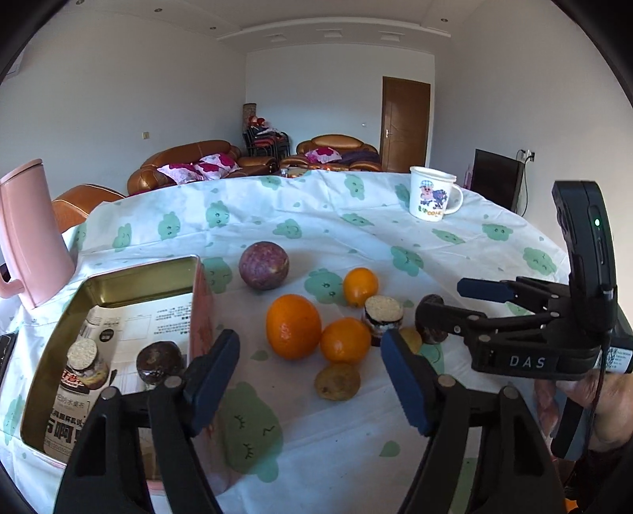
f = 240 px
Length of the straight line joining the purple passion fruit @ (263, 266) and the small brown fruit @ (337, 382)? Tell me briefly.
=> Between the purple passion fruit @ (263, 266) and the small brown fruit @ (337, 382), the distance is 12.8 centimeters.
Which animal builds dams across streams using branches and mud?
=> The beaver
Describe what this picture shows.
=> Black gripper jaws reach over a table with a green-patterned white cloth, where fruit, a pink box lined with newspaper, a mug and a pink jug are set out, with leather sofas in the room behind.
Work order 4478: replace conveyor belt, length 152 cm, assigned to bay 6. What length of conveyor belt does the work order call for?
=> 152 cm
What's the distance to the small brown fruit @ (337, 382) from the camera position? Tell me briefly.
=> Relative to the camera, the small brown fruit @ (337, 382) sits at a depth of 13.9 centimeters.
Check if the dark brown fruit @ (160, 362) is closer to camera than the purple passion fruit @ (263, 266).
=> yes
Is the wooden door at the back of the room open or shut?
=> The door is shut.
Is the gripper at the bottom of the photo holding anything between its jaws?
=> No, its jaws are open and nothing is gripped between them.
